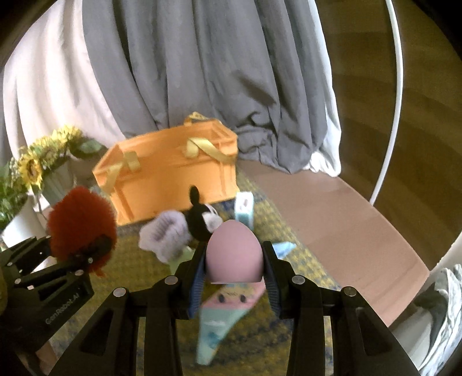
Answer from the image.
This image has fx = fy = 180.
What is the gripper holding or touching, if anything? A round pink object
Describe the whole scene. A black gripper is over a patterned surface with a round pink object between its fingers. Behind it are several soft-looking items and an orange box, with yellow flowers off to the left. Grey and white curtains hang in the background, next to a dark brown panel on the right.
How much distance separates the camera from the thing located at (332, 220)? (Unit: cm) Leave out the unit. 33.2
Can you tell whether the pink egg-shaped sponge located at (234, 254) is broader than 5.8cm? nope
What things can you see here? Black gripper, round pink object, reddish-brown fuzzy object, orange box, soft toys, flowers, curtains, patterned table surface
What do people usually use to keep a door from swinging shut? A doorstop
